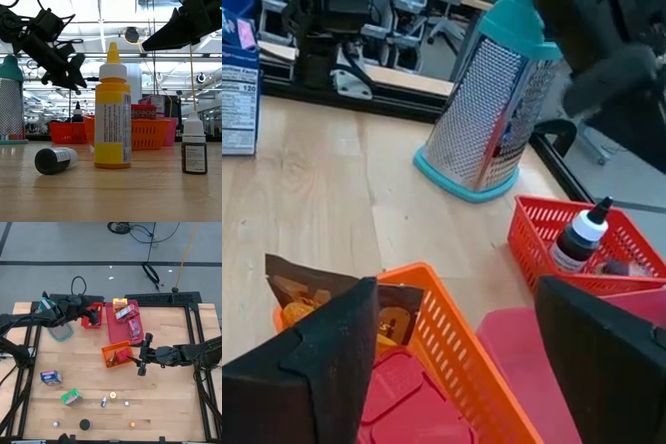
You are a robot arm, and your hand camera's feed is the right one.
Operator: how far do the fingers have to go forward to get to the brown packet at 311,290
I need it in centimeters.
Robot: 8.0 centimeters
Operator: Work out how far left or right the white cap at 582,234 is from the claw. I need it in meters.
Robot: Right: 0.135 meters
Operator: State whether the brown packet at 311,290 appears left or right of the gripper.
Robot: Left
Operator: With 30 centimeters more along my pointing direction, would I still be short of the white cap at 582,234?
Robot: No
